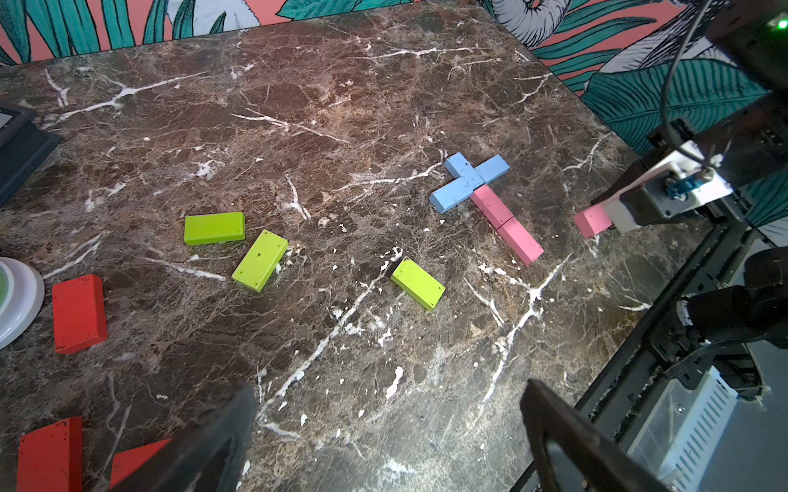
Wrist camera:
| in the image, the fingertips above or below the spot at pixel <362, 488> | above |
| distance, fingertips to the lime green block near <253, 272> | 247 mm |
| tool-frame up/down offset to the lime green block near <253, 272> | 76 mm down |
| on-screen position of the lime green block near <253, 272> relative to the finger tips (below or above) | above |
